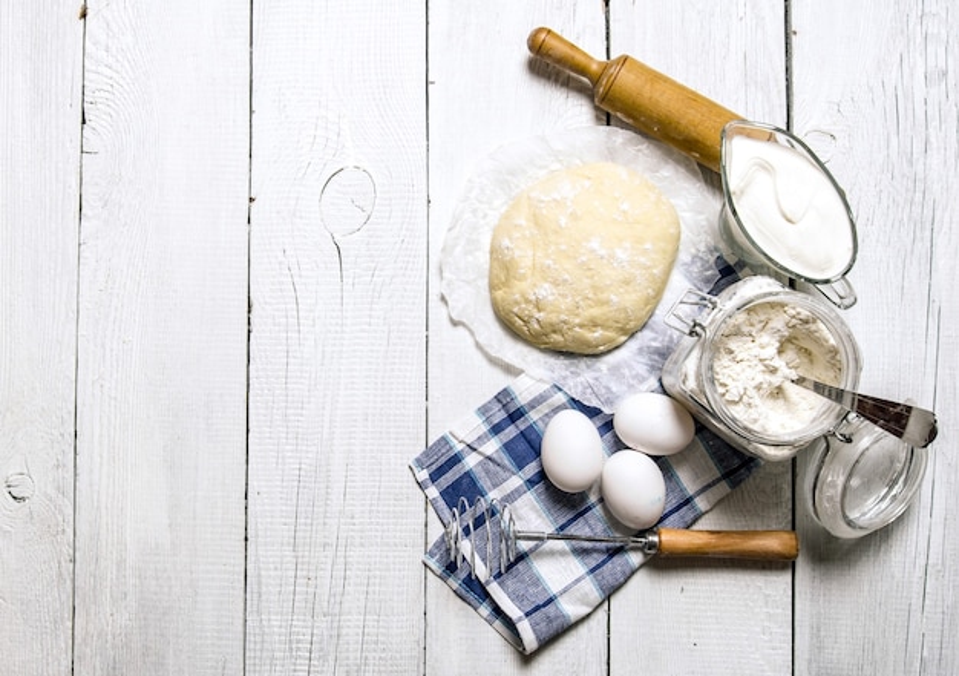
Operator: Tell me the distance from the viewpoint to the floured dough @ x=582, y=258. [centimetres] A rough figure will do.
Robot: Roughly 93 centimetres
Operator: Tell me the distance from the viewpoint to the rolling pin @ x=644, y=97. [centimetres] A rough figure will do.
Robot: Roughly 94 centimetres
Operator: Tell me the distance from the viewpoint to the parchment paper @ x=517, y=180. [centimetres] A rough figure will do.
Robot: Roughly 97 centimetres
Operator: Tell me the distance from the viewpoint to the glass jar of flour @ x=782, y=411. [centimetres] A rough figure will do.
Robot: Roughly 89 centimetres
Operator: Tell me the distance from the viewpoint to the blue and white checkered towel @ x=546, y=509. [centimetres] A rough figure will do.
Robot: Roughly 95 centimetres
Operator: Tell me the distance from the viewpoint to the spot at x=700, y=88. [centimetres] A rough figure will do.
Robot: Roughly 97 centimetres
